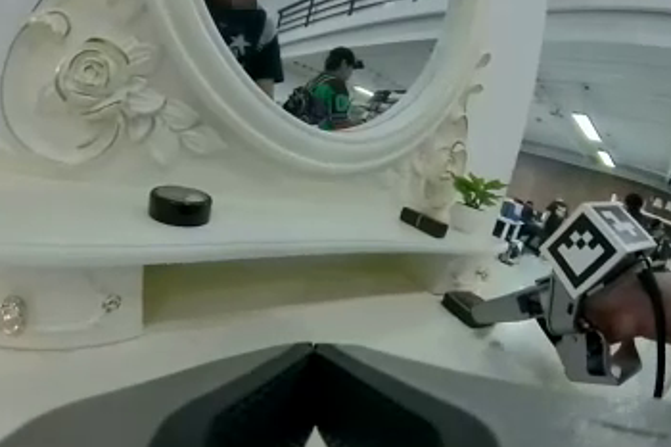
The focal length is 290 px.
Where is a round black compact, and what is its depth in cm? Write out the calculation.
Location: (179, 208)
Opposite edges: (148, 202), (209, 210)
Apparent size = sqrt((209 - 148)**2 + (210 - 202)**2) = 62 px
True size ~ 4.7 cm
Distance = focal length * true size / apparent size = 290 * 4.7 / 62 = 22.0 cm
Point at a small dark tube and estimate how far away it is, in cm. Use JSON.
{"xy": [422, 221], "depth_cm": 37.9}
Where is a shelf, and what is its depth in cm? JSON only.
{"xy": [37, 221], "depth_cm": 14.5}
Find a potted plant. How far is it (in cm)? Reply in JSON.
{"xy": [474, 185], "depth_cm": 43.3}
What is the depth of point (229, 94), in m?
0.26
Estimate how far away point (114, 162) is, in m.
0.24
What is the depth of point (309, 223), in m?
0.30
